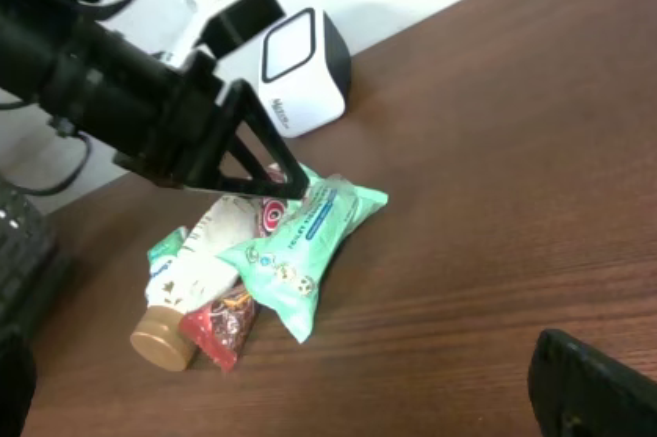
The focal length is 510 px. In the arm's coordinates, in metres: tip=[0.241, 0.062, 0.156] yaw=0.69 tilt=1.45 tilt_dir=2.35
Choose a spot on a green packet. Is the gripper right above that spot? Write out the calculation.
Green packet: pixel (281, 262)
Spot straight below the gripper: below the picture
Error right in the picture ≈ -0.094 m
Error up in the picture ≈ 0.192 m
Picture right, in the arm's axes = (cos(yaw), sin(yaw)) = (cos(0.69), sin(0.69)) = (0.771, 0.637)
Picture up, in the arm's axes = (-sin(yaw), cos(yaw)) = (-0.637, 0.771)
Move = error right * picture right + error up * picture up = -0.094 * (0.771, 0.637) + 0.192 * (-0.637, 0.771) = (-0.195, 0.088) m
Goal = tip + move = (0.241, 0.062) + (-0.195, 0.088) = (0.046, 0.150) m
Length of the move = sqrt((-0.195)^2 + 0.088^2) = 0.214 m
Lined up (within 0.02 m)? 0.214 >= 0.02, so no
